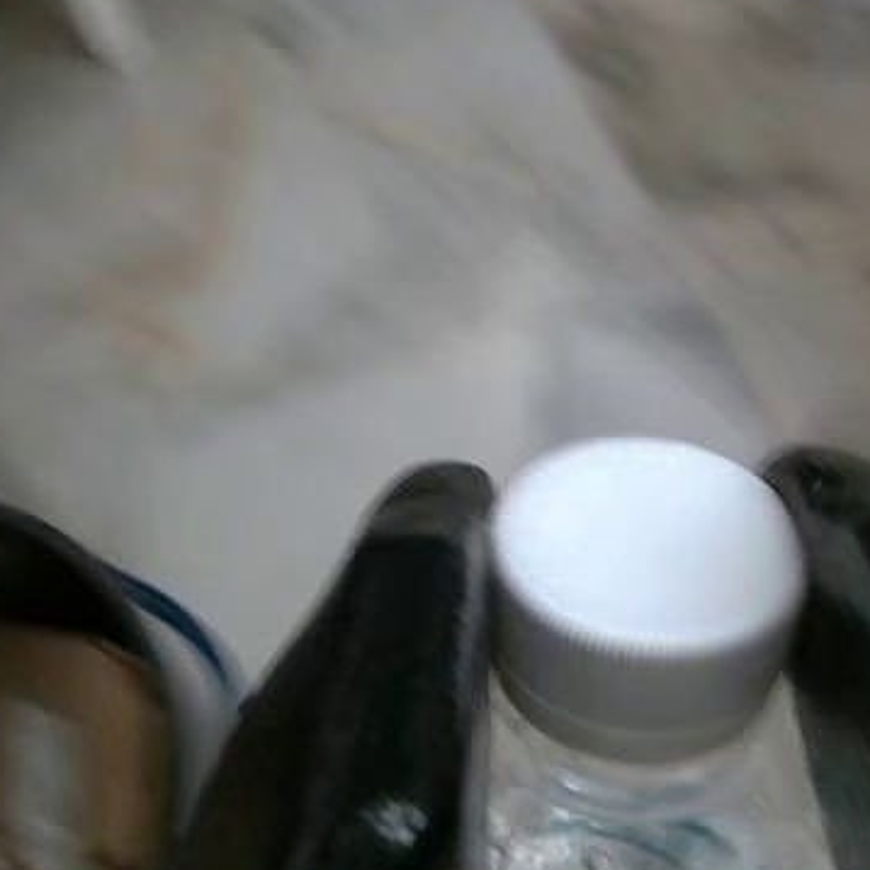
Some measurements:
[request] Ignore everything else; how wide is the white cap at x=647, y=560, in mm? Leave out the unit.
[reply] 24
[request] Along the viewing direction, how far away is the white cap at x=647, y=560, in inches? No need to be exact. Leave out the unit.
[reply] 3
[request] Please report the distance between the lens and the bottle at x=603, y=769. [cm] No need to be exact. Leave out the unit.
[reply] 9
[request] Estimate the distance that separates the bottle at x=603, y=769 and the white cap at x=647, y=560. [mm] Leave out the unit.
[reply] 22
